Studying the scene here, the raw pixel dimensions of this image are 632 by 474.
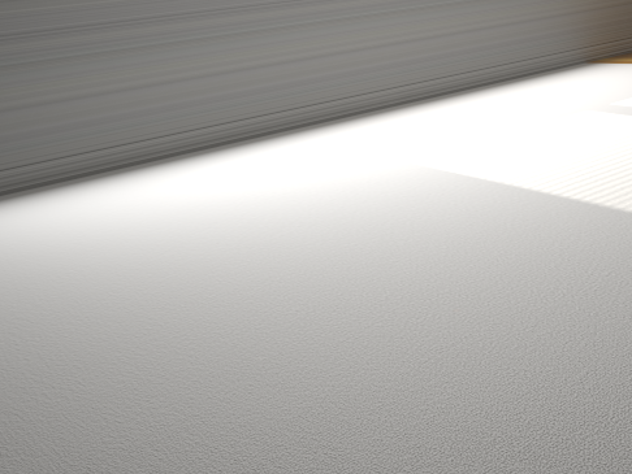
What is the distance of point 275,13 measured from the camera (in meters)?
5.23

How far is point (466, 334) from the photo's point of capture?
2416 millimetres

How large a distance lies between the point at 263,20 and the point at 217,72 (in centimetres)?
35

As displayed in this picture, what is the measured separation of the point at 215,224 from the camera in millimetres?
3648

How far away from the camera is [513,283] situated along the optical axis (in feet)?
8.93

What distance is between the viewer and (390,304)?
105 inches

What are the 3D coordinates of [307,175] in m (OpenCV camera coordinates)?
(-0.03, -0.23, 4.26)

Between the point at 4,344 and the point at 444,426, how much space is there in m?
1.16

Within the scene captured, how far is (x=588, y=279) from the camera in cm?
269

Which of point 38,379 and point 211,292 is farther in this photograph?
point 211,292

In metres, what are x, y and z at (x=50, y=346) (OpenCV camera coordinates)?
(-0.58, 0.24, 2.65)

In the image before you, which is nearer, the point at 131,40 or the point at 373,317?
the point at 373,317

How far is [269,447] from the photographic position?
1.99m

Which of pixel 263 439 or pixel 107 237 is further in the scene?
pixel 107 237

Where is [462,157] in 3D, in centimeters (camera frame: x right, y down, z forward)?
(55, -30, 431)

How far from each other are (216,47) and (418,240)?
214 centimetres

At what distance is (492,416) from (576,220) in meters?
1.36

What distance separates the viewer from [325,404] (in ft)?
7.02

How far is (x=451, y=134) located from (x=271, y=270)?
1988 millimetres

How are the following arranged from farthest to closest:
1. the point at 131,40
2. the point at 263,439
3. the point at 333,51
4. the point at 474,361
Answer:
1. the point at 333,51
2. the point at 131,40
3. the point at 474,361
4. the point at 263,439

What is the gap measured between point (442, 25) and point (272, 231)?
9.43 ft

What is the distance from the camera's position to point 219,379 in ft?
7.62

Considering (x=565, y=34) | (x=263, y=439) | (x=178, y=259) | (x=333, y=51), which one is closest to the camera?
(x=263, y=439)
